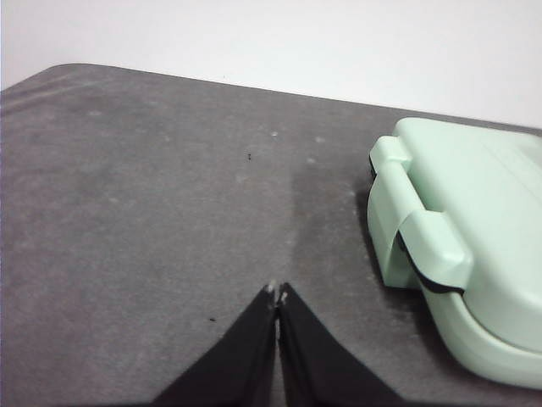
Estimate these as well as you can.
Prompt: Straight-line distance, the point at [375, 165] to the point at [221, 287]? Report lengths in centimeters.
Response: They're about 17.1cm apart.

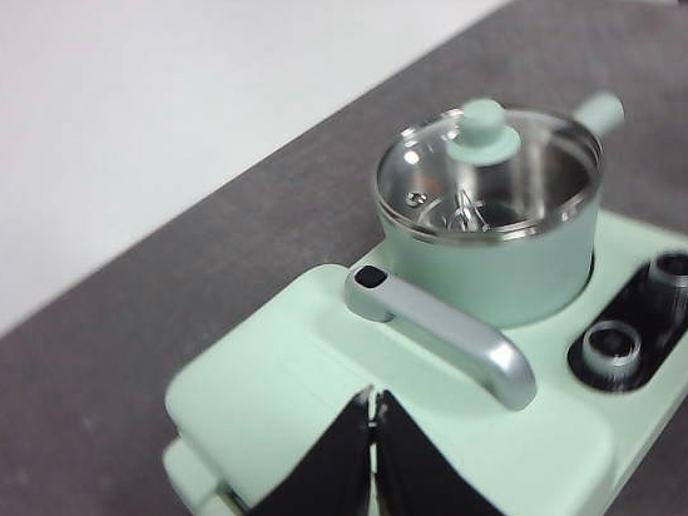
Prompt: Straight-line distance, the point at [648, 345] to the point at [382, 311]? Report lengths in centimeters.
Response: They're about 17.1cm apart.

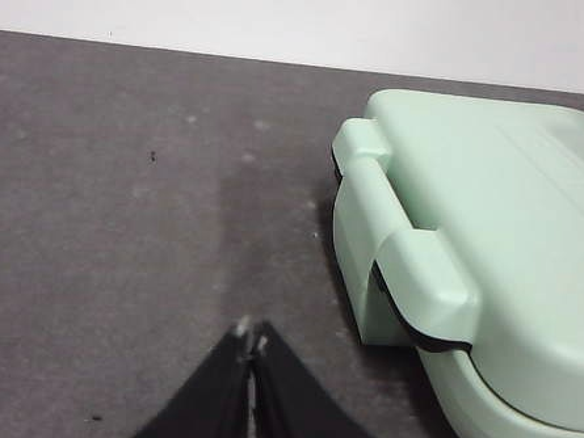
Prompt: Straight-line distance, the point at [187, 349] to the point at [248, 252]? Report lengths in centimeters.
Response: They're about 9.1cm apart.

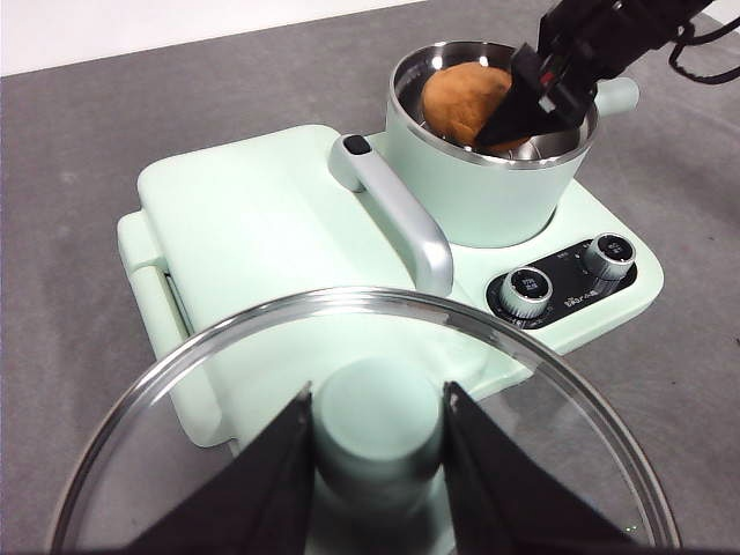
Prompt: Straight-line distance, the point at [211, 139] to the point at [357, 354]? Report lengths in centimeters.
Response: They're about 43.1cm apart.

